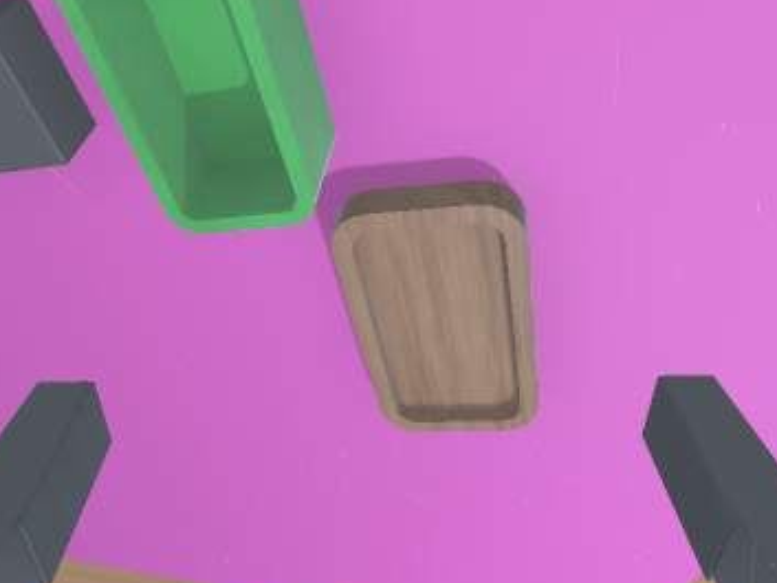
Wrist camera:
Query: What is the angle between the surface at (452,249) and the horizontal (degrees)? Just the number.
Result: 0
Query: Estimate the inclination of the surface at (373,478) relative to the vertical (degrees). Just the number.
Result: 90
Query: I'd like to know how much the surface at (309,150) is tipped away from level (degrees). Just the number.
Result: 88
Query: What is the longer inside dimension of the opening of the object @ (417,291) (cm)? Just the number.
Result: 12.7
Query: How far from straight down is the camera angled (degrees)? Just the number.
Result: 43
